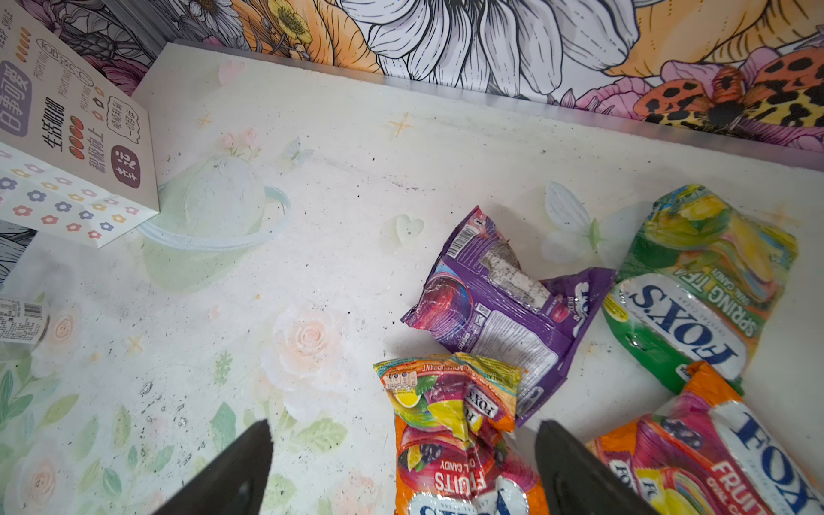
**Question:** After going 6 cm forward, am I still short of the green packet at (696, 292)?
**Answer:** Yes

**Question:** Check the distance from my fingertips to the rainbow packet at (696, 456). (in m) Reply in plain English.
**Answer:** Straight-line range from the fingertips to the rainbow packet at (696, 456): 0.232 m.

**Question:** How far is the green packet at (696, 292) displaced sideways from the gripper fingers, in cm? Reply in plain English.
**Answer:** Centering the tool tip on the green packet at (696, 292) calls for a sideways translation of 20.8 cm right.

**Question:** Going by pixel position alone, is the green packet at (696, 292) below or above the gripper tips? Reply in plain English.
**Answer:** In the camera image, the green packet at (696, 292) is above the gripper tips.

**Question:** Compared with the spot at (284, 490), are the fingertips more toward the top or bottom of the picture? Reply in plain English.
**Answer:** The fingertips are closer to the top edge than the spot at (284, 490).

